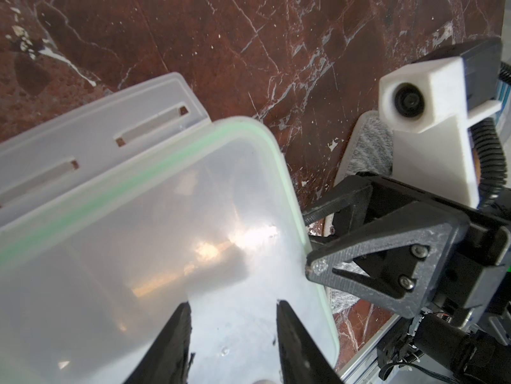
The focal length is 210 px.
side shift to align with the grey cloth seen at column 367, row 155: 15.0 centimetres to the right
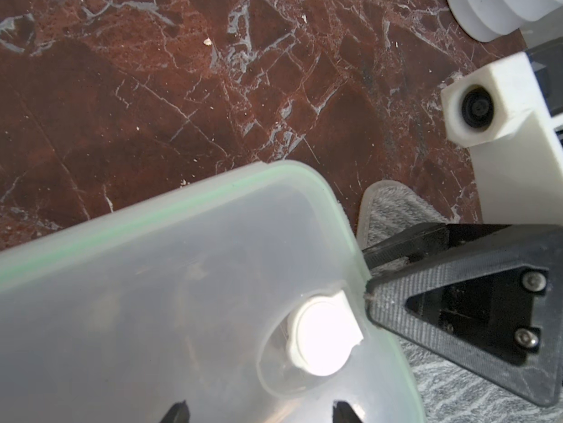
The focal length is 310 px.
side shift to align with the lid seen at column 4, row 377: 11.6 centimetres to the left
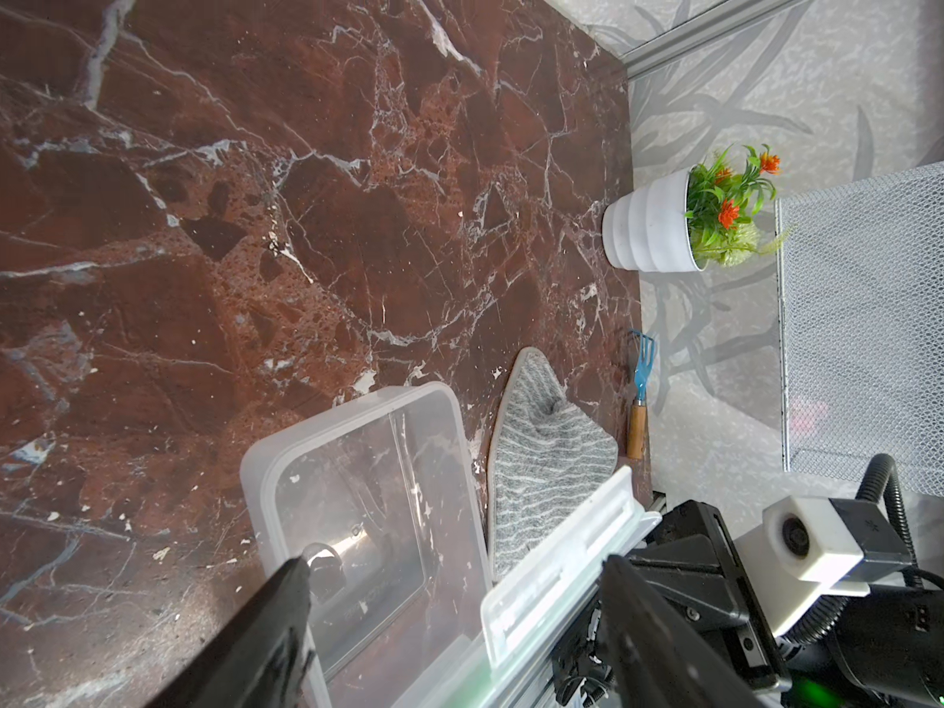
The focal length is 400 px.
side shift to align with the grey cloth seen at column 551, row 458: 11.1 centimetres to the right
